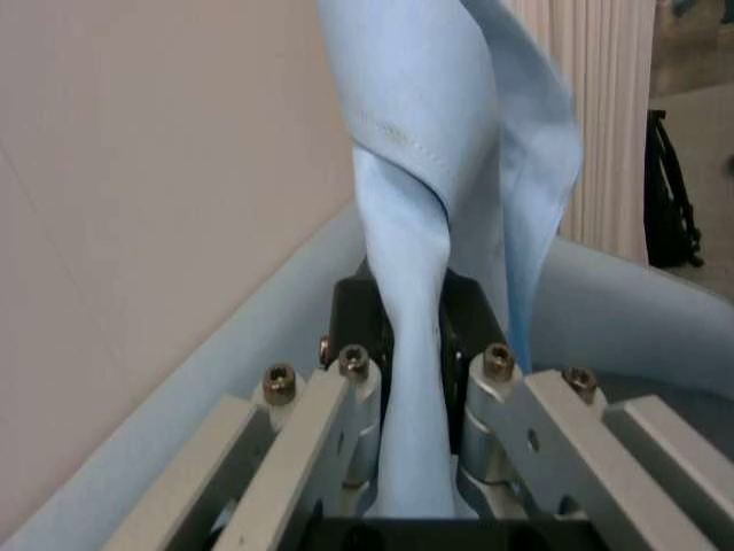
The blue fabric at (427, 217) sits 12.2 centimeters from the camera.
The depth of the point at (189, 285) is 53.8 centimeters.
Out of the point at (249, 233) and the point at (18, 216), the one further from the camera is the point at (249, 233).
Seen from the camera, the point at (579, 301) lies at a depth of 70.7 centimeters.
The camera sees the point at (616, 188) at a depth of 110.7 centimeters.
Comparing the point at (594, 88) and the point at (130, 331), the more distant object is the point at (594, 88).
